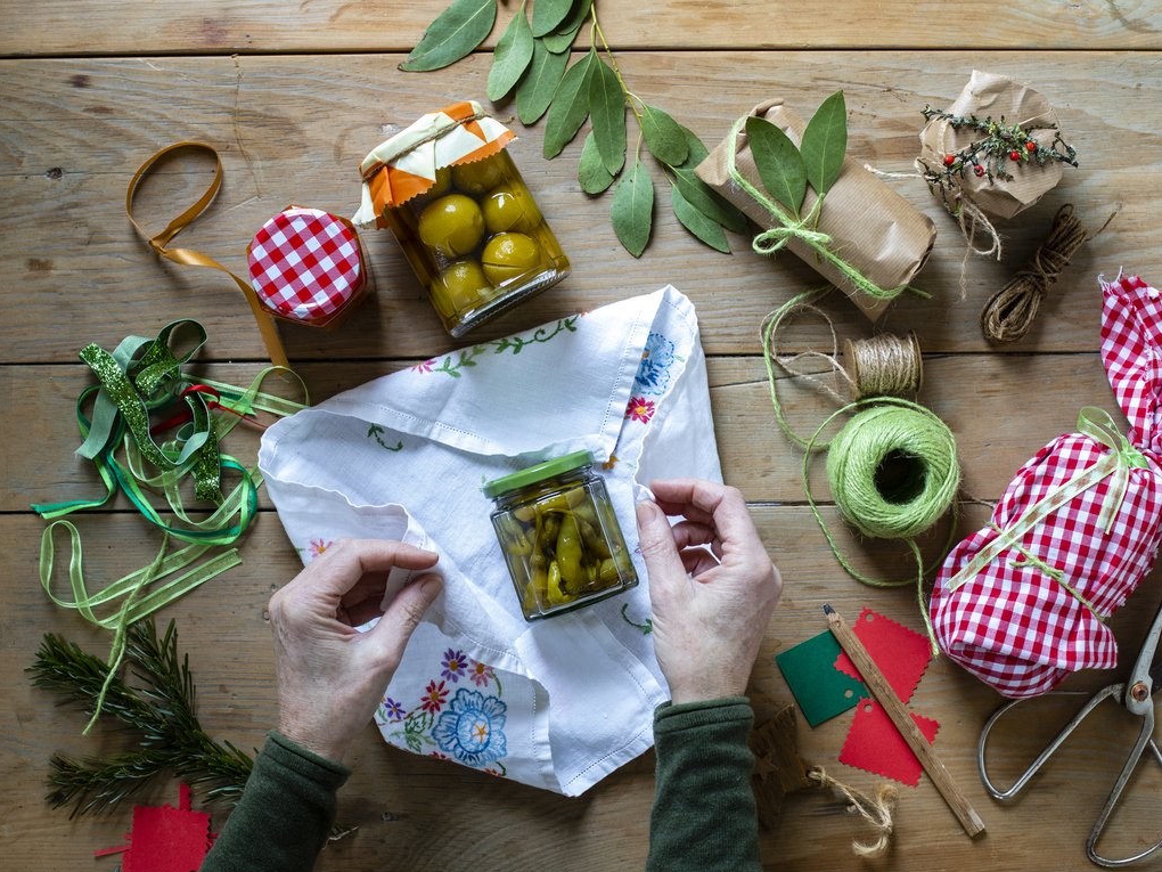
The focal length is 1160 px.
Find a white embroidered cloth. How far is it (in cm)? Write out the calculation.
Pixel: (444, 511)
Endpoints: (491, 772), (525, 334)
Size in the image = sqrt((525 - 491)^2 + (772 - 334)^2) = 439 px
True size ≈ 26.3 cm
Distance = focal length * true size / size in the image = 1160 * 26.3 / 439 = 69.5 cm
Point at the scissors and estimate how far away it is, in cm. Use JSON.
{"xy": [1138, 708], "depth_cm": 69.6}
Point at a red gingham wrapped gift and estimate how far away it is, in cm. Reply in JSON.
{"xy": [1106, 506], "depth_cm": 65.5}
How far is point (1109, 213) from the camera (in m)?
0.720
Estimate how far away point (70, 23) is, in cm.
71.7
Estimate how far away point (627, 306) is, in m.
0.698
